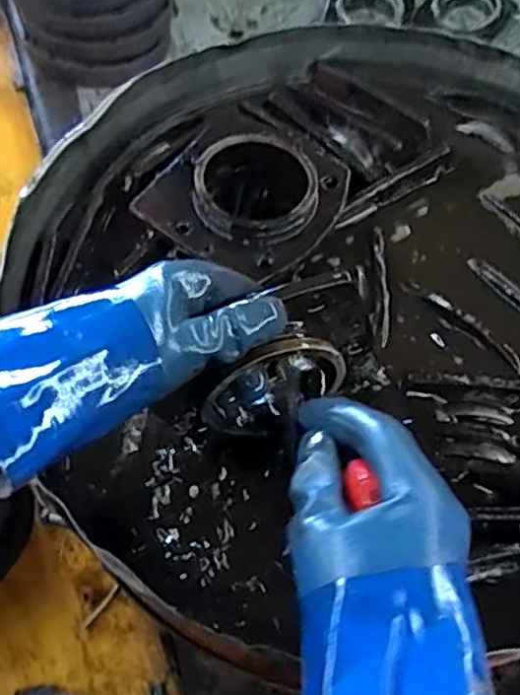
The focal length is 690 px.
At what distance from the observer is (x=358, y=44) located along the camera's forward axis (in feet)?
2.319

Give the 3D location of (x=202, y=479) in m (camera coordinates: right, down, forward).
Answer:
(-0.044, 0.101, 0.519)

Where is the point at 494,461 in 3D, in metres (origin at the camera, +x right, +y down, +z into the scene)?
(0.175, 0.085, 0.505)

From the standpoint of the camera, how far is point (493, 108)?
0.690 metres

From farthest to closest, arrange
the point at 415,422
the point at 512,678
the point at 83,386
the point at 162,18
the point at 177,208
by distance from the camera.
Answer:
the point at 162,18 → the point at 512,678 → the point at 177,208 → the point at 415,422 → the point at 83,386

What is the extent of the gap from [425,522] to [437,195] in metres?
0.432

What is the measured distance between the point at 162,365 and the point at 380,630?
18.6cm

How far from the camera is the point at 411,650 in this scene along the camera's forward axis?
0.279 m

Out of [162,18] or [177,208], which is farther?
[162,18]

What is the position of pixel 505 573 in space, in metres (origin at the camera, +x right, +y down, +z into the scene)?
(0.173, 0.159, 0.473)

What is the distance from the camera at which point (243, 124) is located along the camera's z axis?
2.131 feet

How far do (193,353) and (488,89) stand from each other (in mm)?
466

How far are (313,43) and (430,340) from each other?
33.9 cm

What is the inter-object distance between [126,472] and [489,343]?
314 mm

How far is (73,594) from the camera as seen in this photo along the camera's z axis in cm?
82.6

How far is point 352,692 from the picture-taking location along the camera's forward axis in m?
0.271

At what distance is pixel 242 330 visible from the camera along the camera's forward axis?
15.91 inches

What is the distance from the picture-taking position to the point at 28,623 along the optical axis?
0.815m

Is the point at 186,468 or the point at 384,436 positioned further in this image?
the point at 186,468

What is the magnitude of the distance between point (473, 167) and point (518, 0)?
0.814m

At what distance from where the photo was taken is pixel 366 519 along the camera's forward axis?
1.011ft

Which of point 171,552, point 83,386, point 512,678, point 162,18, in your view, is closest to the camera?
point 83,386

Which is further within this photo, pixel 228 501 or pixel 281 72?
pixel 281 72
